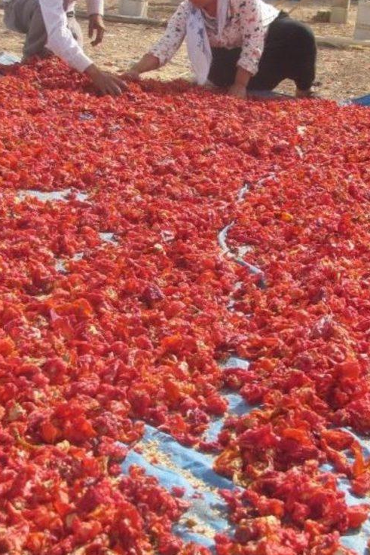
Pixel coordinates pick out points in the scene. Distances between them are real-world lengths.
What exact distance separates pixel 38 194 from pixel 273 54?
11.4 feet

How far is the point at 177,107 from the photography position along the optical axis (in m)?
6.61

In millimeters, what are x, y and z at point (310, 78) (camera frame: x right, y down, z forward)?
(1043, -1648, 7900)

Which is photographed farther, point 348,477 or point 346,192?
point 346,192

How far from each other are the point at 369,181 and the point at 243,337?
237 centimetres

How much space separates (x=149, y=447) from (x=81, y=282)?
1.06 meters

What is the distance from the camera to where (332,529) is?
2.41 metres

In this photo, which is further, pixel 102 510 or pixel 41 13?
pixel 41 13

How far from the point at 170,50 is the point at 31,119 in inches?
74.5

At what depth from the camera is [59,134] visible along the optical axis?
5.63 m

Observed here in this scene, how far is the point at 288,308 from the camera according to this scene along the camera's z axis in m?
3.55

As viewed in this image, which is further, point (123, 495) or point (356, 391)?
point (356, 391)

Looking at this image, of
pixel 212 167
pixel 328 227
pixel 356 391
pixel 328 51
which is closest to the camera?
pixel 356 391

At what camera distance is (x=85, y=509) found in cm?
230

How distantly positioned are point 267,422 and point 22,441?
0.71 m

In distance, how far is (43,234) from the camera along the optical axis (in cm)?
409

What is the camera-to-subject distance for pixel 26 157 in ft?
16.7

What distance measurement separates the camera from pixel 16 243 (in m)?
3.92

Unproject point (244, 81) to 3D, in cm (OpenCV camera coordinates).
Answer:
(46, -150, 729)

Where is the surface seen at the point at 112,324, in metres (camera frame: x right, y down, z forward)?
(-0.25, 0.16, 3.26)

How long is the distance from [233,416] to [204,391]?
0.15 m

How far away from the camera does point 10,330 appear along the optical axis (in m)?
3.14

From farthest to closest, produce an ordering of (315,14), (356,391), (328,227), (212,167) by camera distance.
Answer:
(315,14)
(212,167)
(328,227)
(356,391)
